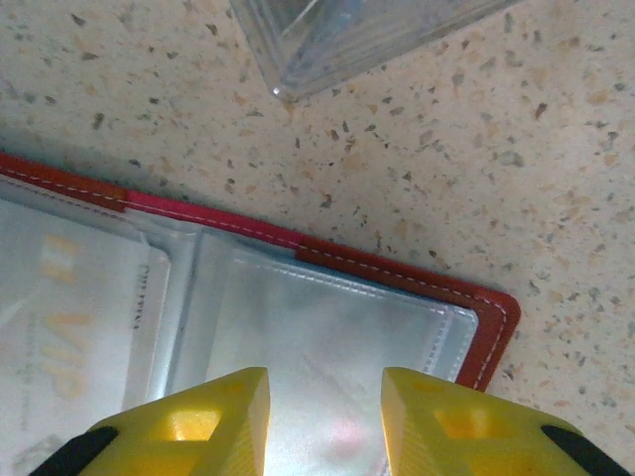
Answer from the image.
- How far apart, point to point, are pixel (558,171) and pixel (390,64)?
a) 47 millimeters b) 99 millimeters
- a
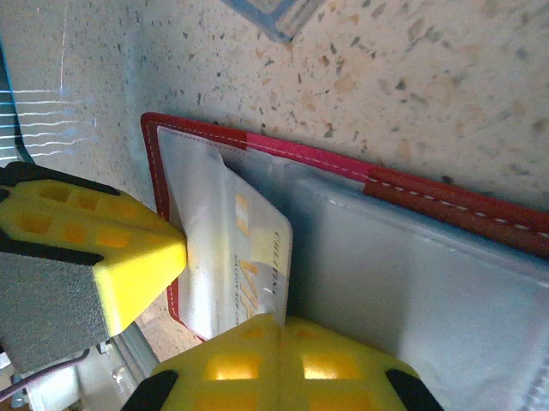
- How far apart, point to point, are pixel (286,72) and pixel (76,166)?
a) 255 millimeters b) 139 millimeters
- a
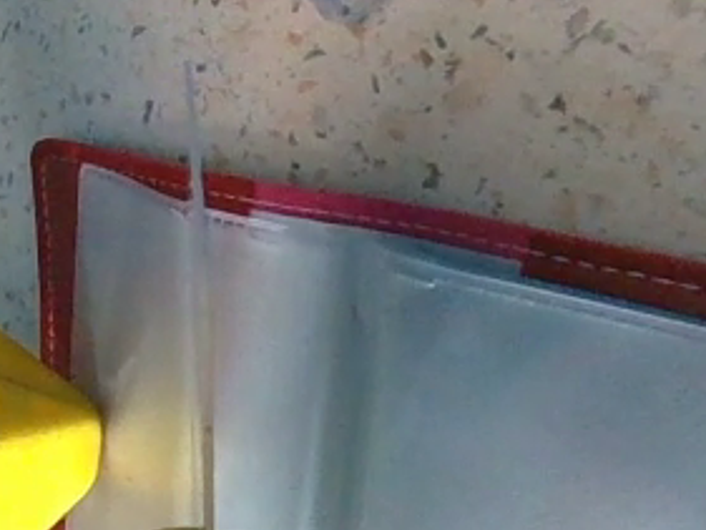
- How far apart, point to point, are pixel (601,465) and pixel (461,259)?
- 30 millimeters
